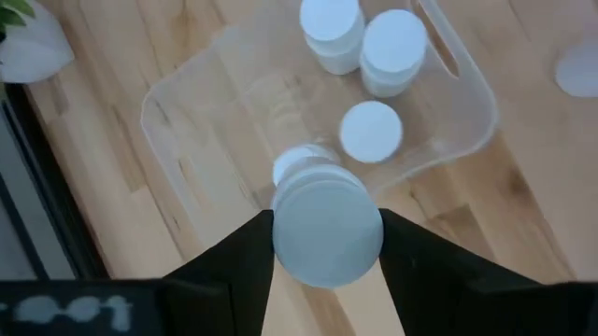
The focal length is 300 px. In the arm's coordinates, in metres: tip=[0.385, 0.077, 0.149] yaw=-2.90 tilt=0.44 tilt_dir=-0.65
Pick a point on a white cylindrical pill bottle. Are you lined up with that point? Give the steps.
White cylindrical pill bottle: pixel (325, 229)
Spot straight below the gripper: (329, 223)
Gap right in the picture ~ 0.002 m
Gap up in the picture ~ 0.001 m
Picture right, in the arm's axes = (cos(yaw), sin(yaw)) = (cos(-2.90), sin(-2.90)) = (-0.971, -0.239)
Picture up, in the arm's axes = (-sin(yaw), cos(yaw)) = (0.239, -0.971)
Move = gap right * picture right + gap up * picture up = 0.002 * (-0.971, -0.239) + 0.001 * (0.239, -0.971) = (-0.002, -0.001) m
Target = tip + move = (0.385, 0.077) + (-0.002, -0.001) = (0.383, 0.076) m
Distance to move = sqrt((-0.002)**2 + (-0.001)**2) = 0.002 m
Lined up (within 0.02 m)? 0.002 < 0.02, so yes
